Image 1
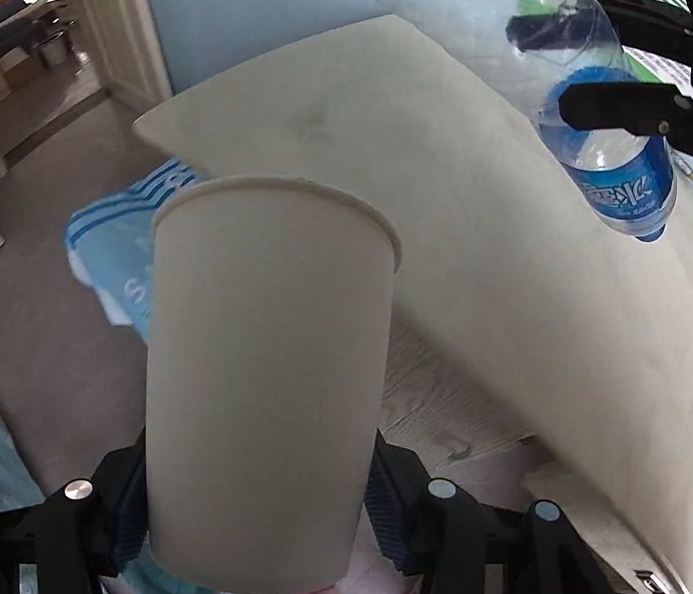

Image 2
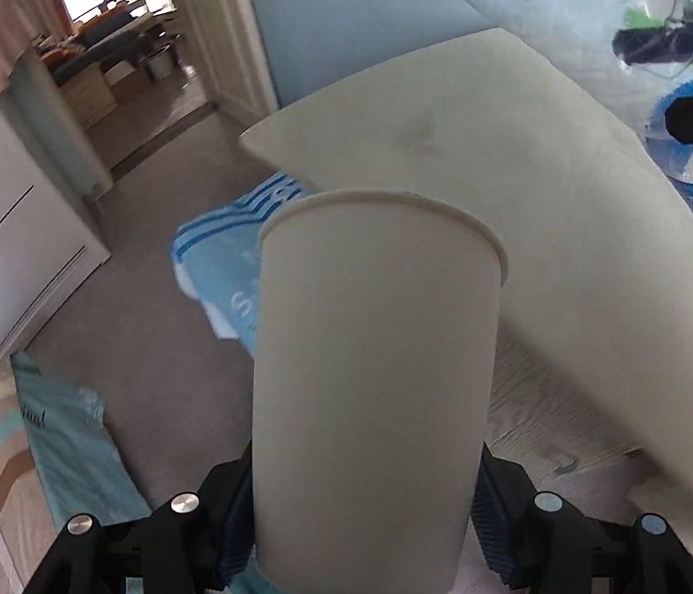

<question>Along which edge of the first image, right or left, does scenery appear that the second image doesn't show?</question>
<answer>right</answer>
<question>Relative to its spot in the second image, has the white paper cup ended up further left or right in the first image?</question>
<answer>left</answer>
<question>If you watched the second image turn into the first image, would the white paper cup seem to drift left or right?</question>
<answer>left</answer>
